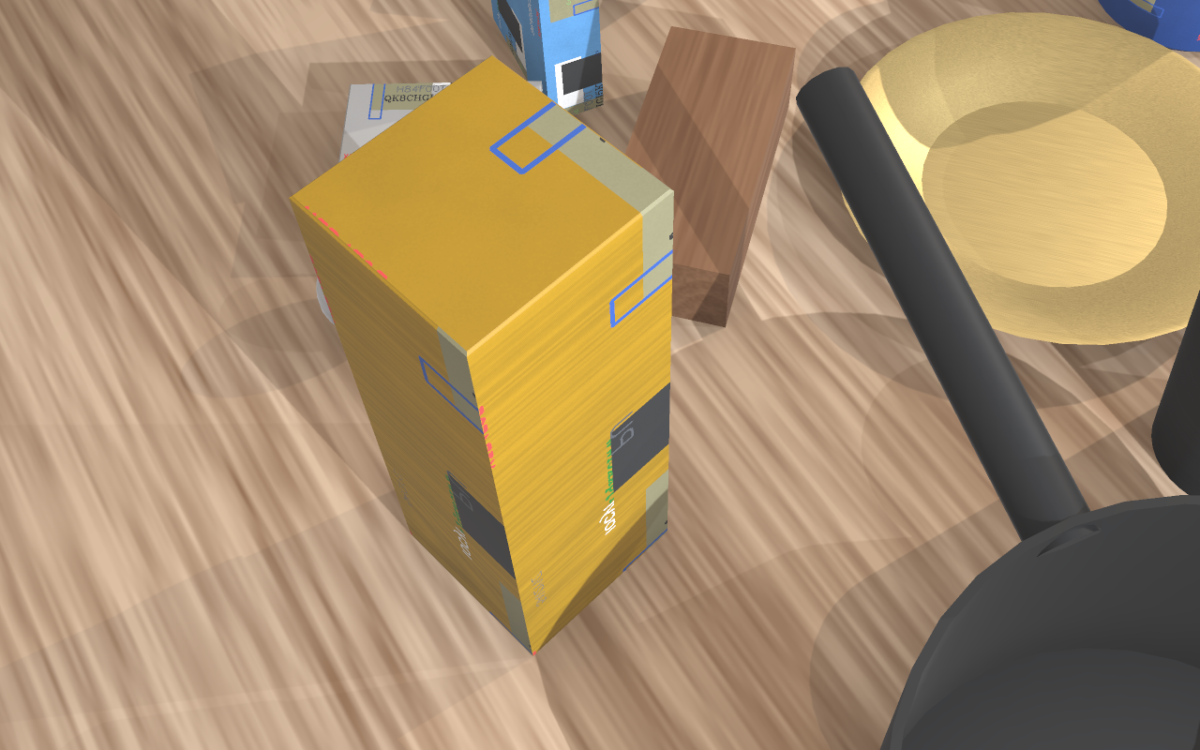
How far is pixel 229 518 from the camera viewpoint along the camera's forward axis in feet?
1.727

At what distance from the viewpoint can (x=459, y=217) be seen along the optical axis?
0.339 metres

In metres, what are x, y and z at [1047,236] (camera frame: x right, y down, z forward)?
(0.196, -0.060, 0.581)

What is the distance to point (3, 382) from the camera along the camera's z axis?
0.564 metres

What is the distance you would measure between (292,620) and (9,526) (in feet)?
0.410

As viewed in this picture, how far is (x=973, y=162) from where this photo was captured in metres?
0.605

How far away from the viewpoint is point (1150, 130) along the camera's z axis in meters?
0.607

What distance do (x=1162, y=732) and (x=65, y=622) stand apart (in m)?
0.404

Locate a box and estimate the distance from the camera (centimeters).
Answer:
[507, 338], 32.7 centimeters

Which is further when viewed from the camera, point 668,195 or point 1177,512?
point 1177,512

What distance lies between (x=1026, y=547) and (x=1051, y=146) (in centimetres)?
28.4

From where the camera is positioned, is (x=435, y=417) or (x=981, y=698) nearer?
(x=435, y=417)

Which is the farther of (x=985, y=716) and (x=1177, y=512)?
(x=985, y=716)

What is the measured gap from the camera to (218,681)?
0.491 m

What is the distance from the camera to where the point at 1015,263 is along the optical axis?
57.4 centimetres

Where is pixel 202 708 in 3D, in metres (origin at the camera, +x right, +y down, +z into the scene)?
(-0.145, 0.122, 0.486)

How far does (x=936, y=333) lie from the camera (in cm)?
41.4

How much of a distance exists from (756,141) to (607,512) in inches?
7.84
